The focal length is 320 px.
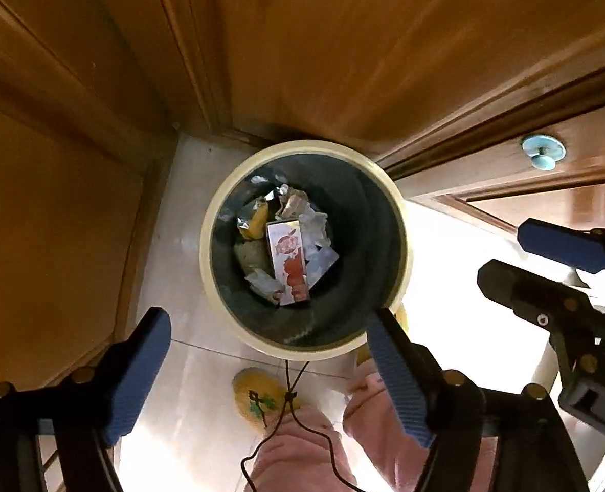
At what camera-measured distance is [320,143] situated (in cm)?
32.5

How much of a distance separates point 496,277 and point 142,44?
289mm

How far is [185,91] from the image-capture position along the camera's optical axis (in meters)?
0.296

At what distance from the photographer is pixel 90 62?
16.3cm

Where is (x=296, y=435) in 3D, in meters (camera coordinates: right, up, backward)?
(-0.002, -0.314, -0.456)

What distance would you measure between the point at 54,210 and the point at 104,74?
4.61 inches

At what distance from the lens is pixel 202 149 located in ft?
1.646

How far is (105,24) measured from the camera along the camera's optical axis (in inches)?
6.09

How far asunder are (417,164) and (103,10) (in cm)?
32.8

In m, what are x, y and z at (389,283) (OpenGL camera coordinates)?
(0.105, -0.045, -0.368)

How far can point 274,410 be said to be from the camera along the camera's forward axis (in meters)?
0.513

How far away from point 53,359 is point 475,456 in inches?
12.73

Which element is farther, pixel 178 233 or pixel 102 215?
pixel 178 233

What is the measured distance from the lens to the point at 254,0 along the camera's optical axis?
14.0 cm

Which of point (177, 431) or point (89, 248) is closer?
point (89, 248)

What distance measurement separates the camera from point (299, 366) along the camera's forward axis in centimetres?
55.7

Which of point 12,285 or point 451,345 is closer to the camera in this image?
point 12,285

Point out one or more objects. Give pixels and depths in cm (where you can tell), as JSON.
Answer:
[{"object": "thin black cable", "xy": [289, 394]}, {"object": "long white carton", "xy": [290, 261], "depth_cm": 48.4}, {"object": "yellow slipper", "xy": [259, 399], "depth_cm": 51.8}, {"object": "round bin", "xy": [405, 253], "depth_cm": 34.5}, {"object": "round pale blue knob", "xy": [544, 151]}, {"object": "pale tiled floor", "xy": [190, 376], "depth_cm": 51.5}]
